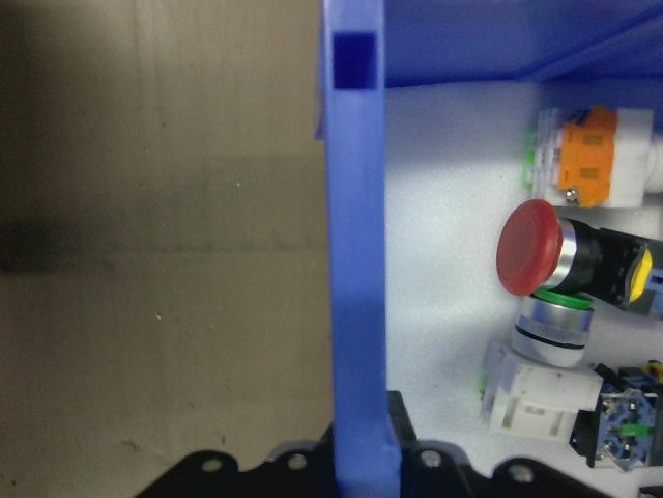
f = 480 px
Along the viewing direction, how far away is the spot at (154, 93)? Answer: 28.4 cm
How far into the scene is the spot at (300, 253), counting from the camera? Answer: 31.2 cm
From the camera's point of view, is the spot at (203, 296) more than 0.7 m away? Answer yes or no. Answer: no
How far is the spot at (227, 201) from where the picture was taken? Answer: 30.1 cm
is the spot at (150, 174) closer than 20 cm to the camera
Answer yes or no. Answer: no
